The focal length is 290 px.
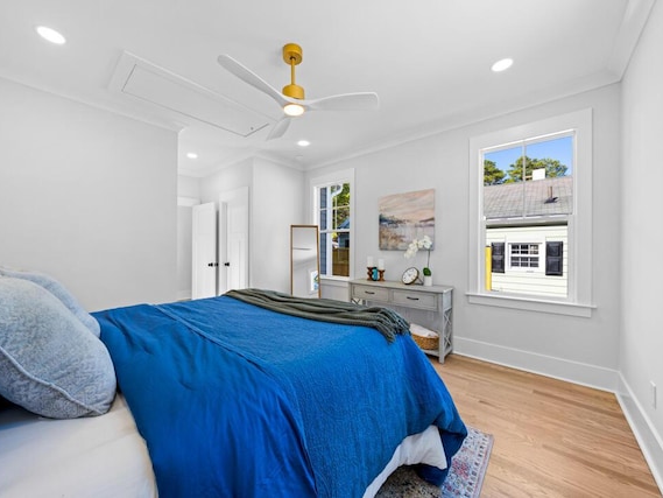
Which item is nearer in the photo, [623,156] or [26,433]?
[26,433]

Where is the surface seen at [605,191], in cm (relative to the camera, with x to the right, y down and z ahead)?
(228, -48, 253)

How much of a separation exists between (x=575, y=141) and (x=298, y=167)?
11.4 ft

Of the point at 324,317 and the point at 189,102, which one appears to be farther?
the point at 189,102

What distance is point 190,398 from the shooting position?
813 millimetres

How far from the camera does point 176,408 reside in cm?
78

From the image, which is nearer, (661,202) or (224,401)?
(224,401)

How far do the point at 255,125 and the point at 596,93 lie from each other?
3186 millimetres

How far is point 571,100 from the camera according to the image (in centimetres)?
266

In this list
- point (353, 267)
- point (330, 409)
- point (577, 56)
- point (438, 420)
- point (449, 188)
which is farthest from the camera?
point (353, 267)

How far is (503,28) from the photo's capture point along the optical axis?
6.45 ft

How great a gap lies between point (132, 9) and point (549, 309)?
12.9ft

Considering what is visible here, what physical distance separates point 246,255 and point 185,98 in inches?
86.2

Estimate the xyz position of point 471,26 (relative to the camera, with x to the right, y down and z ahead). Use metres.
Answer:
(0.91, -1.45, 1.94)

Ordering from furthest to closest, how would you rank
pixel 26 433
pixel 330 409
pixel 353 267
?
pixel 353 267 > pixel 330 409 > pixel 26 433

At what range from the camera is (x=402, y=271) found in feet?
12.3

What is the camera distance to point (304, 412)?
3.18ft

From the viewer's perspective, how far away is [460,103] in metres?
2.93

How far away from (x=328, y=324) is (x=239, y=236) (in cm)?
325

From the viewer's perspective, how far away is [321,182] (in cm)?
466

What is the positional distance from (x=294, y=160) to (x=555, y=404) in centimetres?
418

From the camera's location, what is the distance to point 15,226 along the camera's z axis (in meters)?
2.30

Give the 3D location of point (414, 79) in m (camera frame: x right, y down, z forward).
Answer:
(0.70, -1.45, 2.53)
